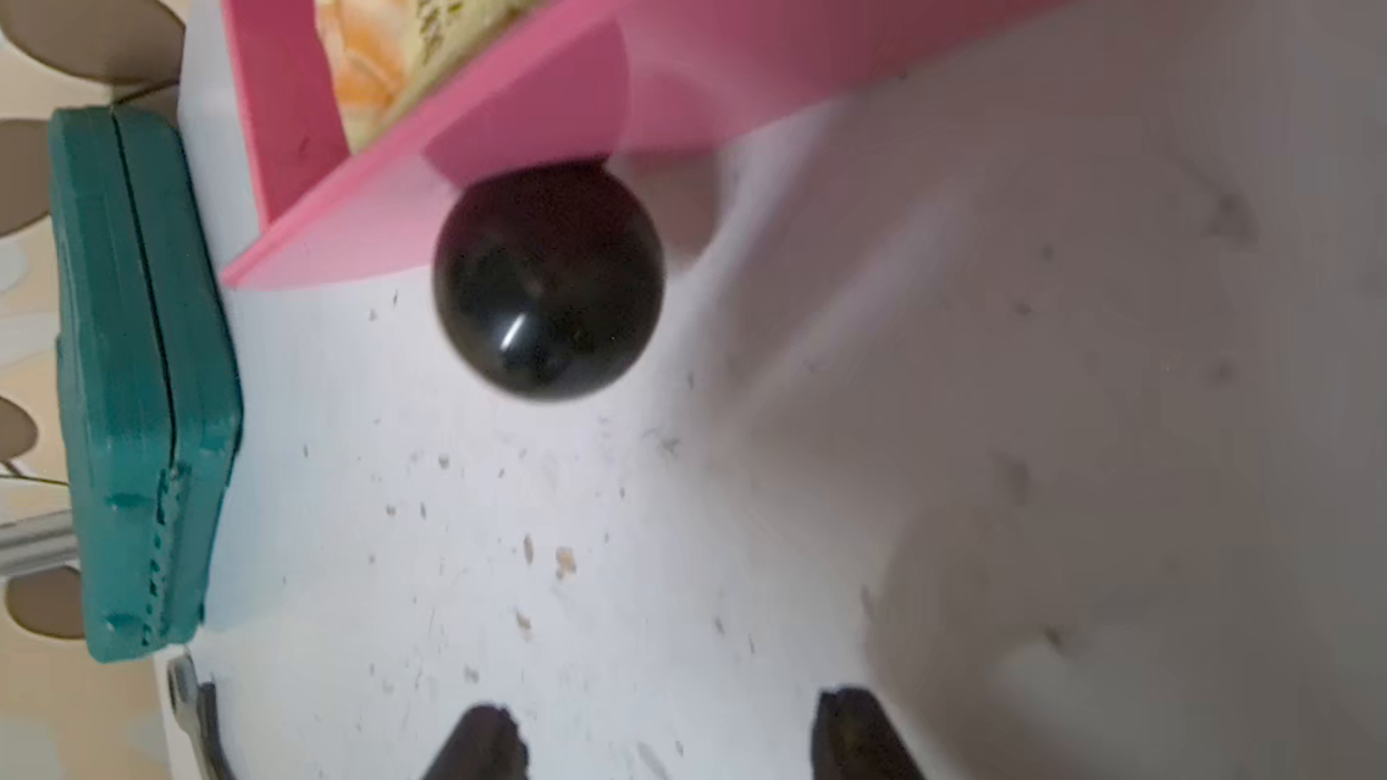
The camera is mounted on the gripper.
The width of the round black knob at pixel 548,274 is 2.8 centimeters.
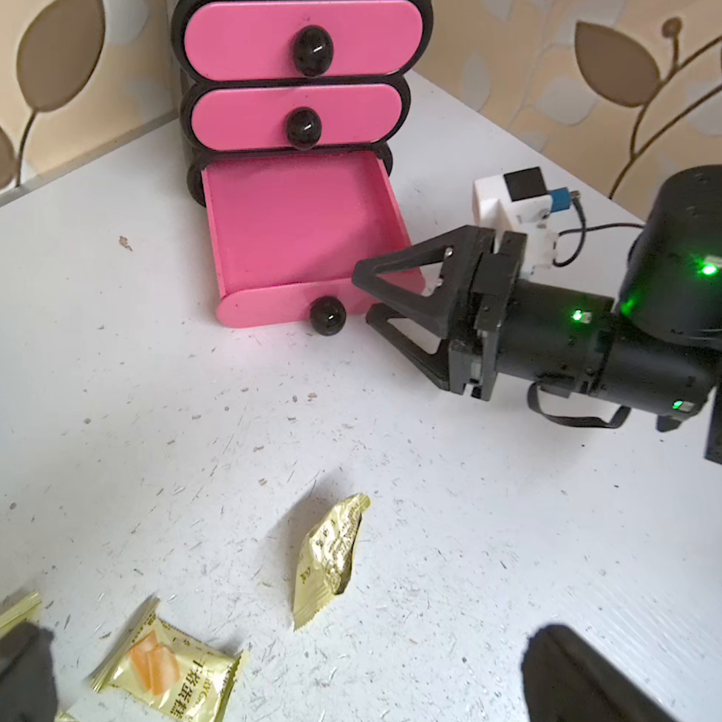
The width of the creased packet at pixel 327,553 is 3.4 centimeters.
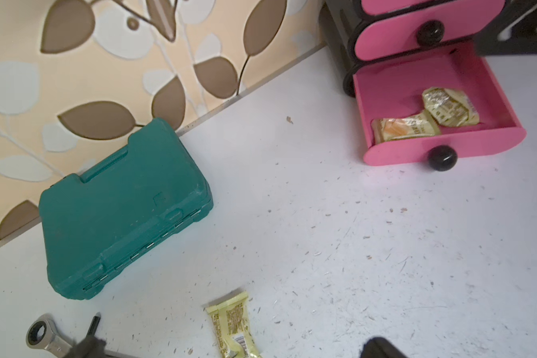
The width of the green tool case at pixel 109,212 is 23.9 centimeters.
